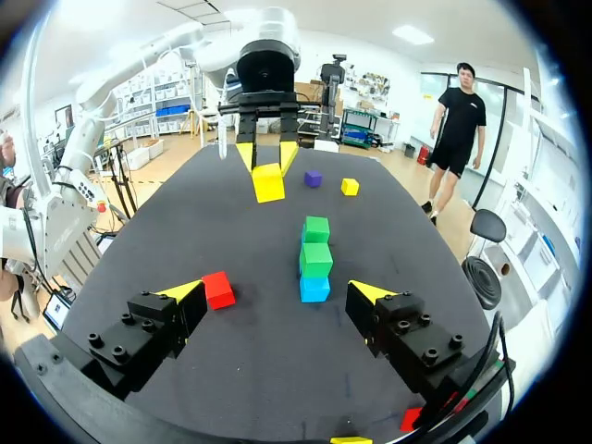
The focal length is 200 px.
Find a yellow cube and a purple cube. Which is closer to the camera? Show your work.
Yellow cube: pixel (268, 182), depth ~ 20.0 cm
Purple cube: pixel (313, 178), depth ~ 43.8 cm
Comparison: 20.0 < 43.8
Closer to the camera: yellow cube
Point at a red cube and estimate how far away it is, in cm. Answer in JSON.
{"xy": [218, 291], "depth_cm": 19.1}
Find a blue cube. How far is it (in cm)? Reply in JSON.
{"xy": [315, 290], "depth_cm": 20.8}
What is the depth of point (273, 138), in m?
3.62
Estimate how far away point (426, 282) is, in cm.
24.0
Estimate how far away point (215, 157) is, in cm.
57.4
